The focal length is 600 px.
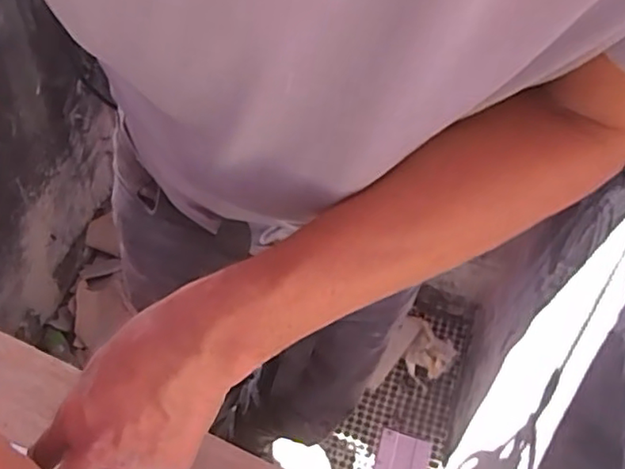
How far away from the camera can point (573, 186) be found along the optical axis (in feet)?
1.10

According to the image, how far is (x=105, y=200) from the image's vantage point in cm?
197.5

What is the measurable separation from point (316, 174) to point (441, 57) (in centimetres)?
9.5

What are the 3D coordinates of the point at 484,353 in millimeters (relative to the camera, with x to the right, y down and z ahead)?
(428, 318, 1626)

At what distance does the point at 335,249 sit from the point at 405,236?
0.119 ft

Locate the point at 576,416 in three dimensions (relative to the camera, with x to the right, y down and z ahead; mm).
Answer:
(418, 303, 1041)

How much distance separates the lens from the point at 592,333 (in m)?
1.09

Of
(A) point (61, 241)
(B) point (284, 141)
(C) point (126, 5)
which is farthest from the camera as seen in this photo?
(A) point (61, 241)

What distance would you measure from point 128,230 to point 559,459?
822mm

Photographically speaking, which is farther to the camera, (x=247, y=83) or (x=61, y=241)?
(x=61, y=241)

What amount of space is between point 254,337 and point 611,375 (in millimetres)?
807

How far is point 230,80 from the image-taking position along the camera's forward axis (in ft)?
0.87

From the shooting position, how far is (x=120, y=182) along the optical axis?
22.09 inches

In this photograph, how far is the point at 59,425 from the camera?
326 millimetres

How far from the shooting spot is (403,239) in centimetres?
32.9

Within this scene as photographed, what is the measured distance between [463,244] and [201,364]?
0.15m

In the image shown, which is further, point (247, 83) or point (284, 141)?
point (284, 141)

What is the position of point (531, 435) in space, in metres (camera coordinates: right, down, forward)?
(0.395, 0.379, 1.164)

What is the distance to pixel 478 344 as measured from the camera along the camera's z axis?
1.68m

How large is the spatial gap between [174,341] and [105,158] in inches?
66.62

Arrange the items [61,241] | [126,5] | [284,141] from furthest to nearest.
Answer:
[61,241], [284,141], [126,5]

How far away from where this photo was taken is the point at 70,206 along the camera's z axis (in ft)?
5.75

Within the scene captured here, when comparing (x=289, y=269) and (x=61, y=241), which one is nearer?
(x=289, y=269)
